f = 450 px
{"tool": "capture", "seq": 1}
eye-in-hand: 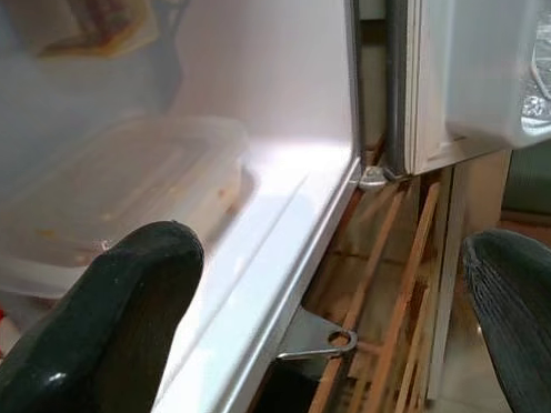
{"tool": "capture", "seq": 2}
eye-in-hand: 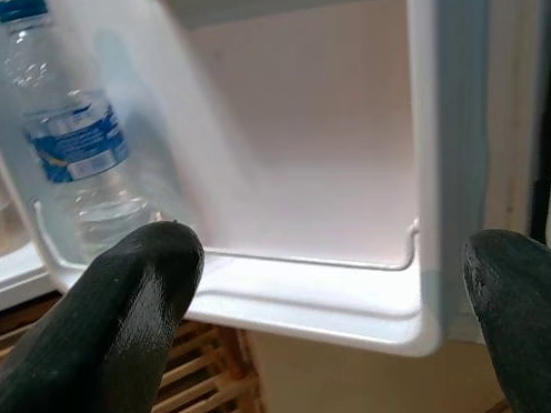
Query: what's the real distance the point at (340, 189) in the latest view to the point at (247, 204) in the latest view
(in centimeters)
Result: 7.6cm
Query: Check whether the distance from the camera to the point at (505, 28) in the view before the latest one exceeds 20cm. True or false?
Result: True
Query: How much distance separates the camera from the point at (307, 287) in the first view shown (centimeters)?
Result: 33.5cm
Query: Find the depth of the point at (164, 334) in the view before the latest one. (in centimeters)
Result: 8.2cm
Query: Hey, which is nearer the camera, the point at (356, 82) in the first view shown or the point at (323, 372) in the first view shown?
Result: The point at (323, 372) in the first view shown
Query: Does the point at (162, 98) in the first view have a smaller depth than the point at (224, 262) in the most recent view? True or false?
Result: False
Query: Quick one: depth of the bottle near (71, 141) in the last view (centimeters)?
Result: 31.1cm
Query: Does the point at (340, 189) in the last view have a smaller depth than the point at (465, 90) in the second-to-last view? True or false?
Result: True
